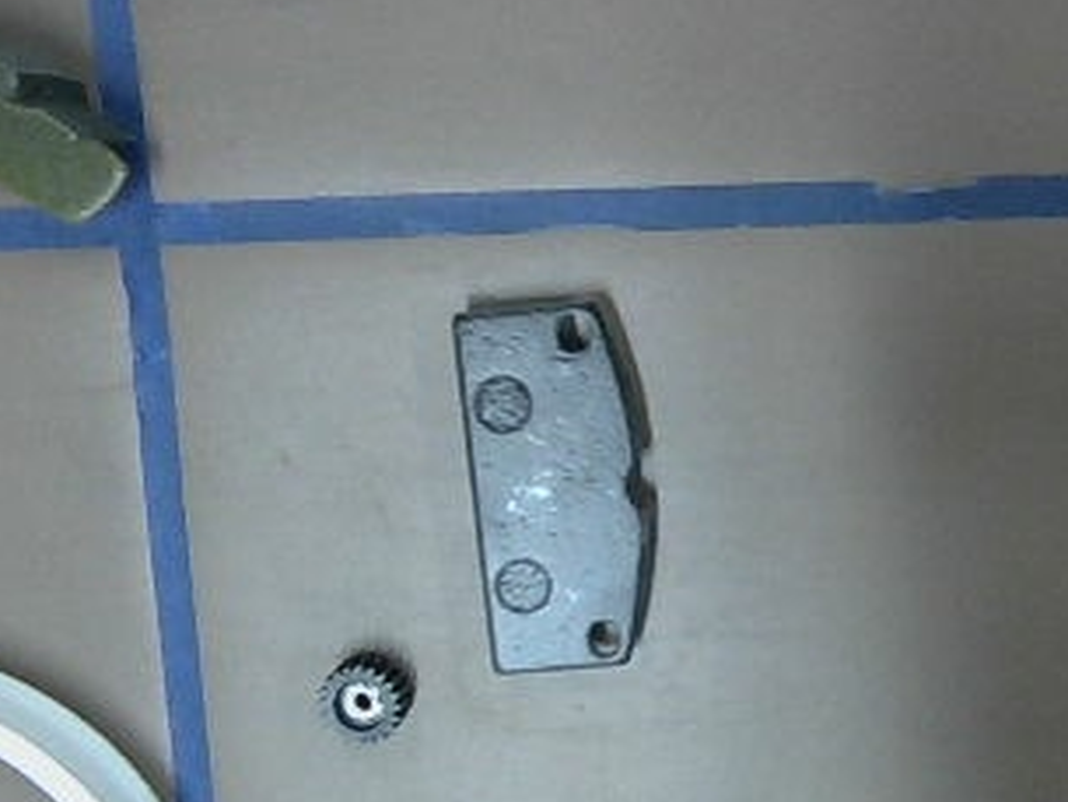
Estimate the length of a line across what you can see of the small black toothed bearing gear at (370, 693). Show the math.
Real size ~ 2.3 cm
Opposite edges: (338, 725), (400, 664)
Apparent size = sqrt((400 - 338)**2 + (725 - 664)**2) = 87 px
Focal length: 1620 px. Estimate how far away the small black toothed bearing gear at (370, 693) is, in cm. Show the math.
Distance from the camera = focal length * real size / apparent size = 1620 * 2.3 / 87 = 42.8 cm
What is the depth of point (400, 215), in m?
0.39
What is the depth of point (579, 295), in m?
0.39
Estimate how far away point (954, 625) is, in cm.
40.4
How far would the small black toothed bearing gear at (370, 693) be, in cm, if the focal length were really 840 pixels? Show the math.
Distance from the camera = focal length * real size / apparent size = 840 * 2.3 / 87 = 22.2 cm
